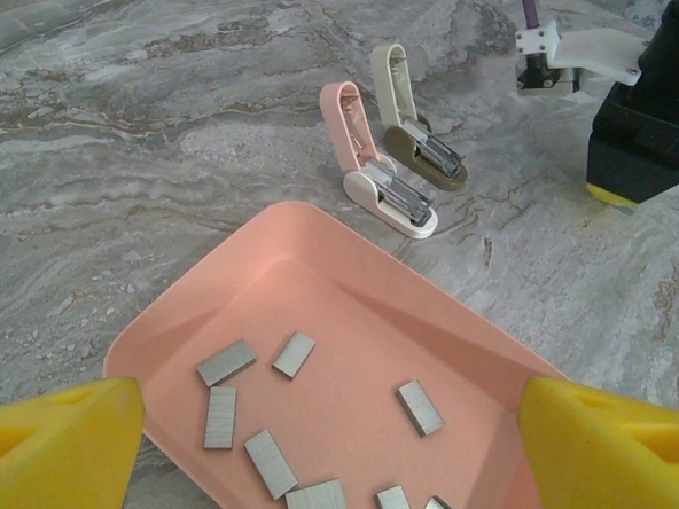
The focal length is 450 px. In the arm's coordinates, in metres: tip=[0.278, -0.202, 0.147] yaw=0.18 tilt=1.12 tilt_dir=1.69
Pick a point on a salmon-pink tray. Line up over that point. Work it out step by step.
Salmon-pink tray: at (294, 271)
Going straight down, the gripper lands at: (293, 498)
Offset right in the image ≈ -0.006 m
Offset up in the image ≈ 0.117 m
Image right, in the arm's axes = (cos(yaw), sin(yaw)) = (cos(0.18), sin(0.18)) = (0.984, 0.179)
Image up, in the arm's axes = (-sin(yaw), cos(yaw)) = (-0.179, 0.984)
Move = offset right × image right + offset up × image up = -0.006 × (0.984, 0.179) + 0.117 × (-0.179, 0.984) = (-0.027, 0.114) m
Goal = tip + move = (0.278, -0.202) + (-0.027, 0.114) = (0.251, -0.088) m
Length of the move = √((-0.027)² + 0.114²) = 0.117 m
Lined up before the move (within 0.02 m)? 0.117 ≥ 0.02, so no
